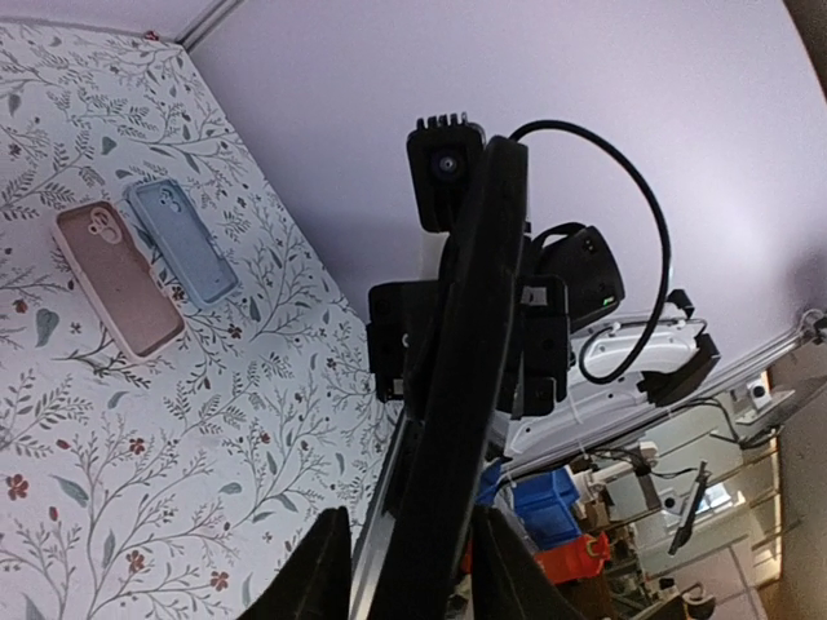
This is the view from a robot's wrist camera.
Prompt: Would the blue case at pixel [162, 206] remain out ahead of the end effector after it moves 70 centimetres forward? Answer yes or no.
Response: No

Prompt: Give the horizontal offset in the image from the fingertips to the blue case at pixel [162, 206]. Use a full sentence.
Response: Relative to the jaws, the side-to-side position of the blue case at pixel [162, 206] is 266 millimetres left.

